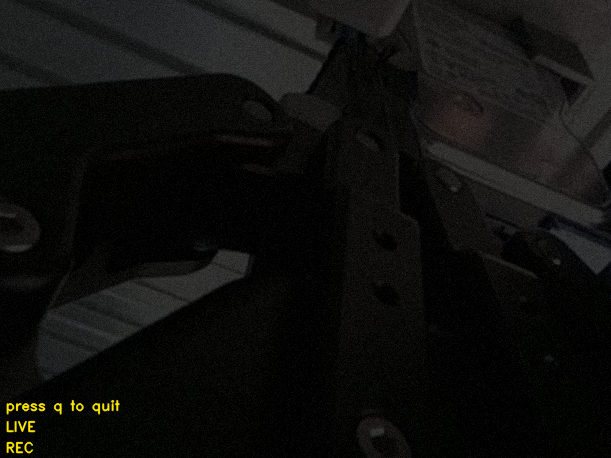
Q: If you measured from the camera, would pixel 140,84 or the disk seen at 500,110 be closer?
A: pixel 140,84
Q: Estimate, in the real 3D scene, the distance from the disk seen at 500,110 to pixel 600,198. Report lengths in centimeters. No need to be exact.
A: around 5cm
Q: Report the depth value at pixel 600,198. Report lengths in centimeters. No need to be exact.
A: around 25cm
